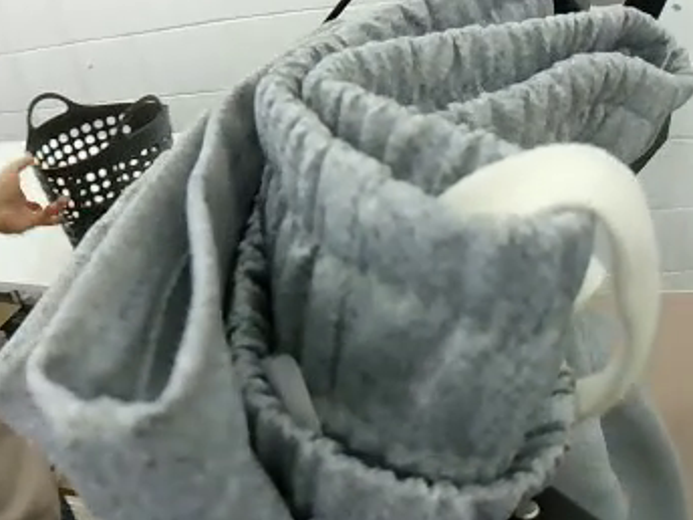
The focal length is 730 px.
For this image, is the camera closer to the point at (73, 53) or not, when compared with the point at (687, 41)? Yes or no?
=> no
Figure out whether the point at (345, 307) or the point at (305, 5) is nearer the camera.
=> the point at (345, 307)
How far is the point at (679, 194) from where the picture was taken in feet?
=> 5.6 ft
Q: distance between the point at (63, 23) and the point at (679, 194) in feet?
=> 5.5 ft
Determine whether the point at (244, 67) is located at a distance greater than 3 ft from the camera. Yes or no?
=> yes
is the point at (63, 23) further away than 2 ft from cam
Yes or no?
=> yes
Between the point at (345, 307) and the point at (305, 5), how far is it in feet?
=> 5.5 ft
